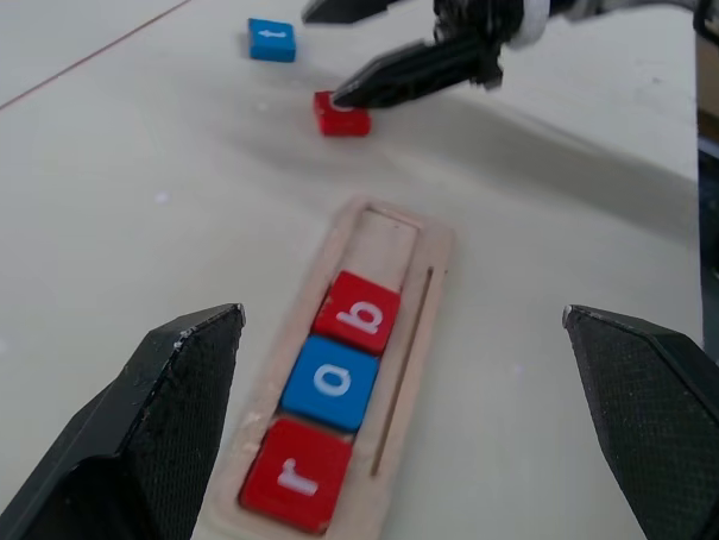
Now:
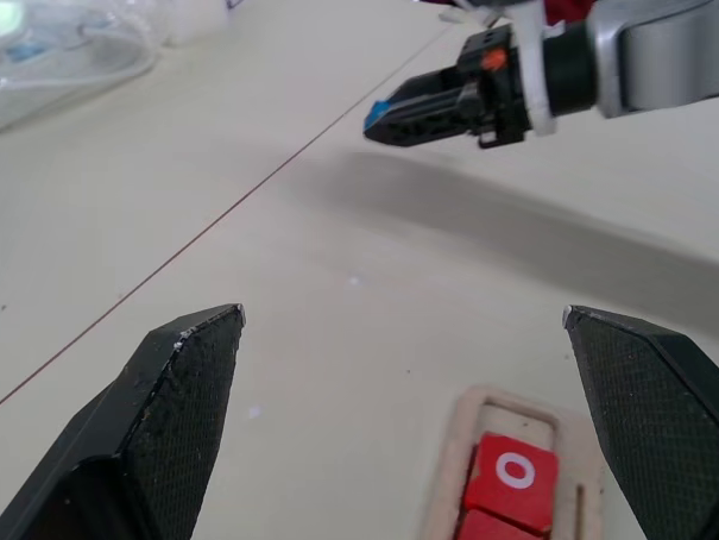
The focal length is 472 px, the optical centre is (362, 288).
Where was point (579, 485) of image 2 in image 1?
[430, 268]
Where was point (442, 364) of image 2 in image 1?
[333, 176]
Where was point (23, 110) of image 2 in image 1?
out of view
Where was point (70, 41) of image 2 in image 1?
out of view
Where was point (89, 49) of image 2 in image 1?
out of view
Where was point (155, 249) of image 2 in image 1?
[61, 50]
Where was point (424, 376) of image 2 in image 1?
[317, 183]
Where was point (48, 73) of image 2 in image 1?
out of view
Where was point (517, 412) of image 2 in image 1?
[391, 216]
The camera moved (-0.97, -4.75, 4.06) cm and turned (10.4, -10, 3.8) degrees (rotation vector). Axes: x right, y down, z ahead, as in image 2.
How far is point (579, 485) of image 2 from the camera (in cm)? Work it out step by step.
In image 1: (430, 268)
Lens distortion: small
Without the rotation = (430, 268) rotated by (-10.4, 10, -3.8) degrees = (520, 348)
Shift in y = 348 - 485 = -137 px
Pixels from centre = 348 - 288 = 60 px
Depth = (focal length × move down - pixels from centre × move ahead) / shift = (472 × (-4.75) - 60 × 4.06) / (-137) = (-2242 - 243.6) / (-137) = -2485.6 / (-137) = 18.1 cm
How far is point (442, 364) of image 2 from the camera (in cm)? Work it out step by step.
In image 1: (333, 176)
Lens distortion: small
Without the rotation = (333, 176) rotated by (-10.4, 10, -3.8) degrees = (411, 263)
Shift in y = 263 - 364 = -101 px
Pixels from centre = 263 - 288 = -25 px
Depth = (focal length × move down - pixels from centre × move ahead) / shift = (472 × (-4.75) - (-25) × 4.06) / (-101) = (-2242 - (-101.5)) / (-101) = -2140.5 / (-101) = 21.2 cm
